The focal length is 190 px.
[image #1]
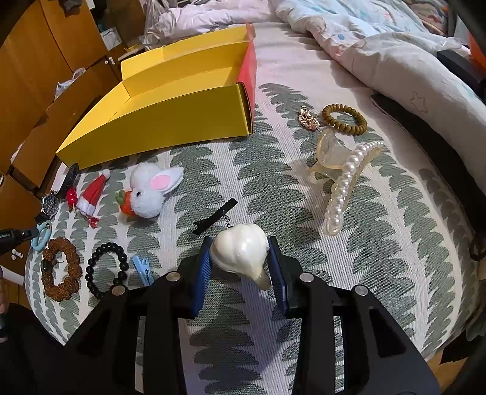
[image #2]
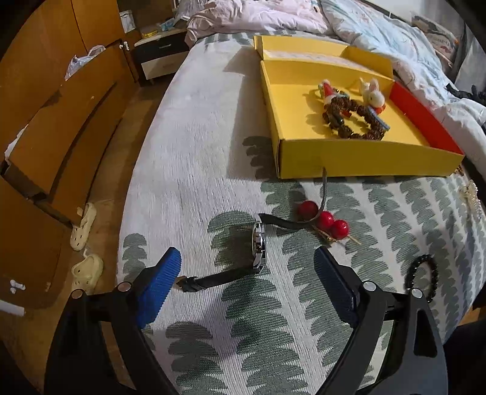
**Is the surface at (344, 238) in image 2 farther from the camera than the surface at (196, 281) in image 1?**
Yes

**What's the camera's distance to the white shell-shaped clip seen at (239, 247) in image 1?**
95 mm

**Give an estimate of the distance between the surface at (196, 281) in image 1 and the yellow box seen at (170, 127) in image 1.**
151 mm

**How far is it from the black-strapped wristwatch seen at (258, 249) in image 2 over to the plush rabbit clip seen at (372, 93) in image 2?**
312 mm

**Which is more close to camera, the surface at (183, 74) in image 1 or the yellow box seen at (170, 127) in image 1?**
The yellow box seen at (170, 127) in image 1

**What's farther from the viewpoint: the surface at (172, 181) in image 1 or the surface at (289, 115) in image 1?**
The surface at (289, 115) in image 1

